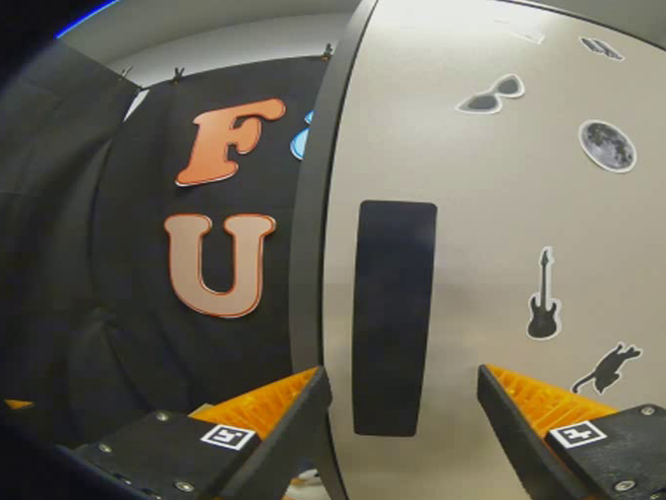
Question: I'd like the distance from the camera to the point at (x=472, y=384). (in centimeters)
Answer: 15.1 cm.

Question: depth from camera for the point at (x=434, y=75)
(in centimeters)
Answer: 16.8 cm.

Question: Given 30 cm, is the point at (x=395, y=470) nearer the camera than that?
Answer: Yes.

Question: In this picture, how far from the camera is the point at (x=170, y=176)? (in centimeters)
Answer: 75.0 cm.

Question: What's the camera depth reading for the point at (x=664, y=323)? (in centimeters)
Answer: 11.8 cm.

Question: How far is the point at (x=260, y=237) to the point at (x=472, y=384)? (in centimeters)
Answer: 61.7 cm.

